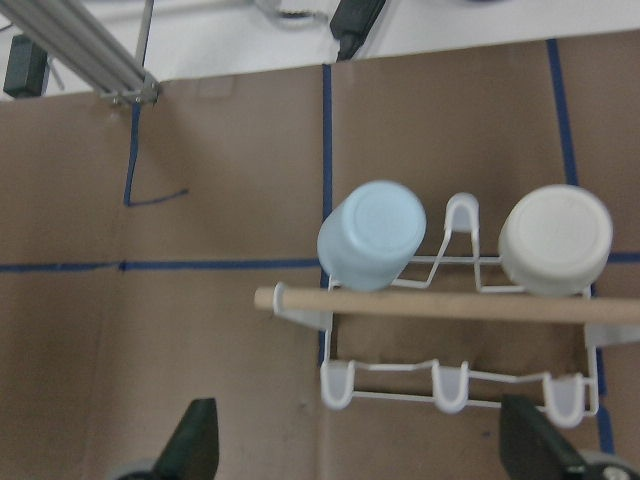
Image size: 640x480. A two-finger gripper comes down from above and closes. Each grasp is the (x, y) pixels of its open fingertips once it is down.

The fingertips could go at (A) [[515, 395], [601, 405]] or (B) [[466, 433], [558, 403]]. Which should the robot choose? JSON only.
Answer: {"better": "A", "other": "finger_hits_object"}

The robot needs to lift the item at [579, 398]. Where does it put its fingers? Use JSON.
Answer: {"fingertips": [[515, 406], [608, 388]]}

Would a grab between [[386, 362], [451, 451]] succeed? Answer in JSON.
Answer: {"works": false, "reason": "slips"}

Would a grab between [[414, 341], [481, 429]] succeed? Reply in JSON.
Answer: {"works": true}

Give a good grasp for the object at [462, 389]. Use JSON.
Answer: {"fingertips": [[415, 382], [483, 385]]}

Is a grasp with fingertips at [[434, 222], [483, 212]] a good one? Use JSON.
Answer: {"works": true}

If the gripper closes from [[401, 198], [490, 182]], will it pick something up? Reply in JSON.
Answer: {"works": false, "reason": "misses"}

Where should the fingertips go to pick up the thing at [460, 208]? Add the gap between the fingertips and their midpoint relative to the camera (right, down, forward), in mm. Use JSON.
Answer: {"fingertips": [[432, 234], [489, 240]], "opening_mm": 50, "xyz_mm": [127, -2, 426]}

